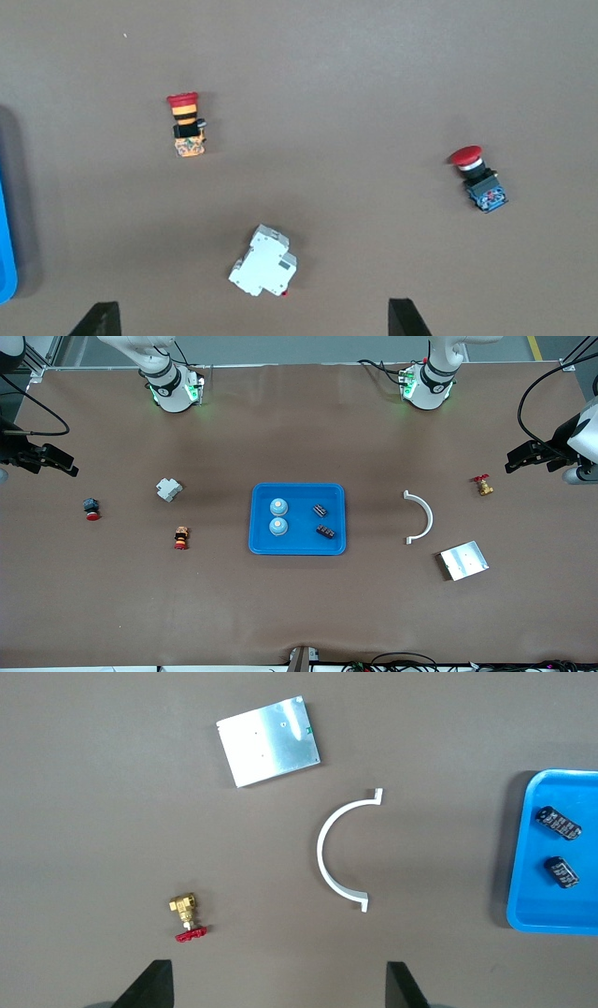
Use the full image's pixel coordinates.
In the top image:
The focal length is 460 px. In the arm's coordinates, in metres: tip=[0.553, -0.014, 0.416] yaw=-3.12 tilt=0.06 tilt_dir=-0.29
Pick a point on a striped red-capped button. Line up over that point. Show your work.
Striped red-capped button: pixel (187, 121)
Spot straight below the gripper: (292, 157)
Error right in the picture ≈ -0.127 m
Error up in the picture ≈ 0.049 m
Picture right, in the arm's axes = (cos(yaw), sin(yaw)) = (cos(-3.12), sin(-3.12)) = (-1.000, -0.022)
Picture up, in the arm's axes = (-sin(yaw), cos(yaw)) = (0.022, -1.000)
Move = error right × picture right + error up × picture up = -0.127 × (-1.000, -0.022) + 0.049 × (0.022, -1.000) = (0.128, -0.046) m
New position = tip + move = (0.553, -0.014) + (0.128, -0.046) = (0.681, -0.060) m
Length of the move = √(0.128² + (-0.046)²) = 0.136 m
Already lined up (within 0.02 m)? 0.136 ≥ 0.02, so no
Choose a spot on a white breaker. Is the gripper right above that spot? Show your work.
White breaker: pixel (262, 262)
Spot straight below the gripper: (292, 157)
Error right in the picture ≈ -0.038 m
Error up in the picture ≈ -0.126 m
Picture right, in the arm's axes = (cos(yaw), sin(yaw)) = (cos(-3.12), sin(-3.12)) = (-1.000, -0.022)
Picture up, in the arm's axes = (-sin(yaw), cos(yaw)) = (0.022, -1.000)
Move = error right × picture right + error up × picture up = -0.038 × (-1.000, -0.022) + (-0.126) × (0.022, -1.000) = (0.035, 0.127) m
New position = tip + move = (0.553, -0.014) + (0.035, 0.127) = (0.588, 0.113) m
Length of the move = √(0.035² + 0.127²) = 0.132 m
Lined up (within 0.02 m)? 0.132 ≥ 0.02, so no
